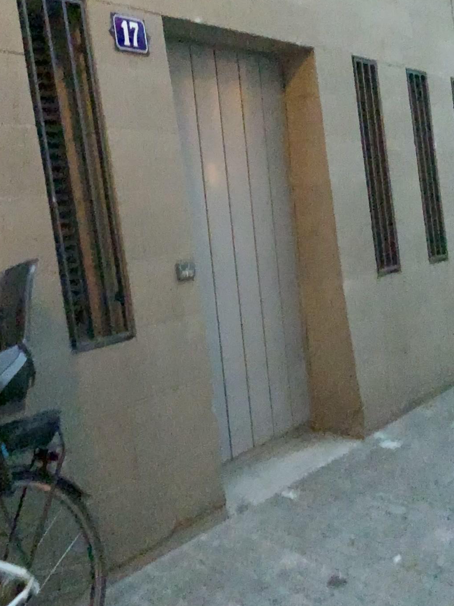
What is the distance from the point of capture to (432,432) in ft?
14.5

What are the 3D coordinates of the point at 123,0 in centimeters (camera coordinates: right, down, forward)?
(-45, -132, 303)

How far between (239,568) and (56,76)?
2123 millimetres

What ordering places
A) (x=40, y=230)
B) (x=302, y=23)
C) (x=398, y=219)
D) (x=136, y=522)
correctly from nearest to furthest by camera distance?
1. (x=40, y=230)
2. (x=136, y=522)
3. (x=302, y=23)
4. (x=398, y=219)

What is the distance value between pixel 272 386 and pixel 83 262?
1.75m

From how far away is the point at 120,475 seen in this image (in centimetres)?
289

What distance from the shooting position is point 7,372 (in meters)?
2.01

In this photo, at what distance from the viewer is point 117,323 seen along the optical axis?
2976 mm

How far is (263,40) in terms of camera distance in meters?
3.92

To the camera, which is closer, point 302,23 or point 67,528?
point 67,528

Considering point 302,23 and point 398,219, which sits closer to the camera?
point 302,23

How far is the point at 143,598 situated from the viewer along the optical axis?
2.66 meters

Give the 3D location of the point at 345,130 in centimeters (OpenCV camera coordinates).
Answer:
(75, -109, 447)

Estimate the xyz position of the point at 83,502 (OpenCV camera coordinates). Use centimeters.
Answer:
(-55, 77, 272)

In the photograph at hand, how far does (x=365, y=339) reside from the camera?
4.50 meters

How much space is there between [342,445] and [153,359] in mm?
1702

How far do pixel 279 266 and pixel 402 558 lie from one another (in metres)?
1.98

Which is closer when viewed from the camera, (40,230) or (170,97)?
(40,230)

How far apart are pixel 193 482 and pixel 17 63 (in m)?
1.93

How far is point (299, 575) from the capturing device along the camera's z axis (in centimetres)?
278

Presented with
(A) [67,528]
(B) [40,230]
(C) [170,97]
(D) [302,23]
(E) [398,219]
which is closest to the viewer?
(A) [67,528]

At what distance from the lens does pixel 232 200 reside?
3.99 metres

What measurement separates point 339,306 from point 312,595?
2.02 metres
